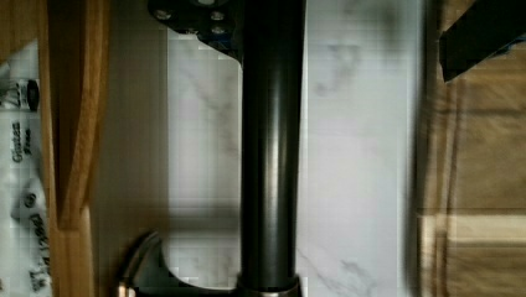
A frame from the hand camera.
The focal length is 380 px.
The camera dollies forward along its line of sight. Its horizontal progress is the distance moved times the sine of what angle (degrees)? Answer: 7
